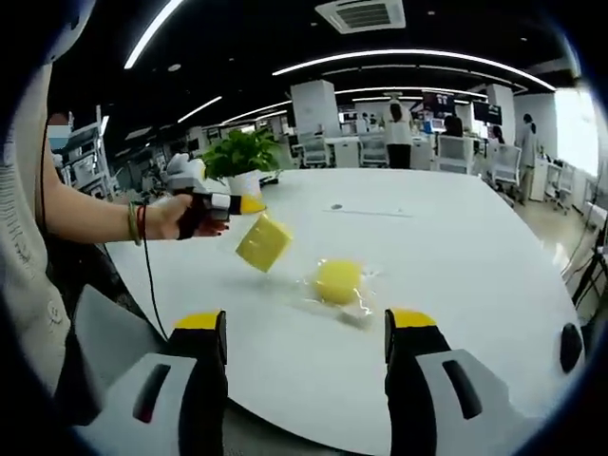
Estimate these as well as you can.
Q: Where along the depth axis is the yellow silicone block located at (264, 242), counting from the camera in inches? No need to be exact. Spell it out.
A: Thirteen inches
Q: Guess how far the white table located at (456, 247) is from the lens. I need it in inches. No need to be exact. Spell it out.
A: Fourteen inches
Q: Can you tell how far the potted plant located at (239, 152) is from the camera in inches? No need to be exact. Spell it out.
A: Thirty inches
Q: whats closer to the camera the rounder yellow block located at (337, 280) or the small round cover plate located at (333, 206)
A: The rounder yellow block
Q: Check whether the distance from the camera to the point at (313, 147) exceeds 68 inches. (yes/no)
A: Yes
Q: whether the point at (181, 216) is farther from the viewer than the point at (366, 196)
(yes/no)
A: No
